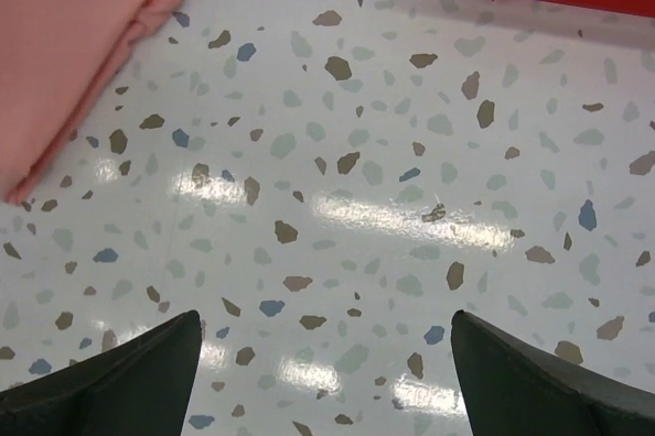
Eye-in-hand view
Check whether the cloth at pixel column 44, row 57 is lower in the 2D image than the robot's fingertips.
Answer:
no
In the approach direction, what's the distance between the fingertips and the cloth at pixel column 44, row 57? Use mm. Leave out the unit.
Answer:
247
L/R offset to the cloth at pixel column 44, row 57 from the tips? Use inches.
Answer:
8.4 to the left
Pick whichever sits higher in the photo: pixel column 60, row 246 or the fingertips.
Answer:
pixel column 60, row 246
